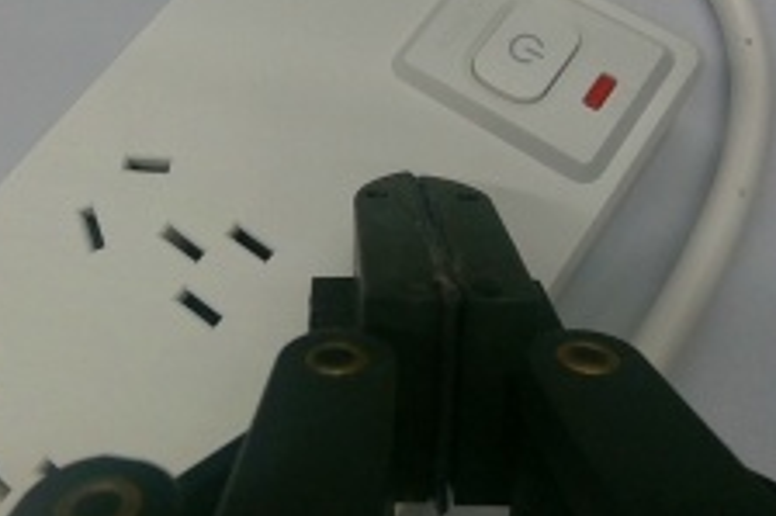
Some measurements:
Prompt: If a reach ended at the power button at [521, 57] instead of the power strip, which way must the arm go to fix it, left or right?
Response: Left.

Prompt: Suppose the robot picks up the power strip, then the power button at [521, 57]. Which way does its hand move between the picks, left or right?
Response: Right.

